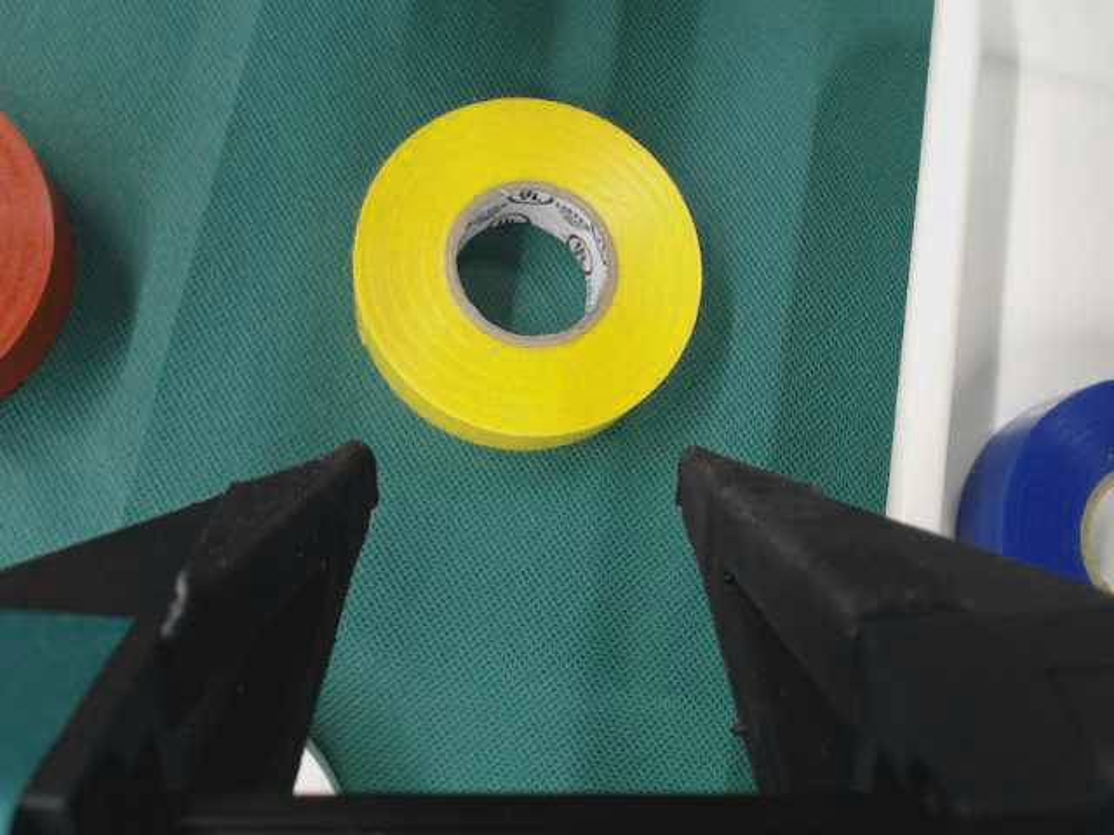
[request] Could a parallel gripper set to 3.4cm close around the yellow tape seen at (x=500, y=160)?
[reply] No.
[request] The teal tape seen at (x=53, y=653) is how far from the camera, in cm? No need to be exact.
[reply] It's 8cm away.
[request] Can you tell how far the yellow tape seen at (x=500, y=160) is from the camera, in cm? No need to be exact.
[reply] Estimated at 24cm.
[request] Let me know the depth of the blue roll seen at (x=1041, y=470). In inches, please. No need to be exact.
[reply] About 10in.
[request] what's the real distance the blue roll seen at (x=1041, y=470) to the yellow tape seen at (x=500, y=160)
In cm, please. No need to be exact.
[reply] Best guess: 13cm.
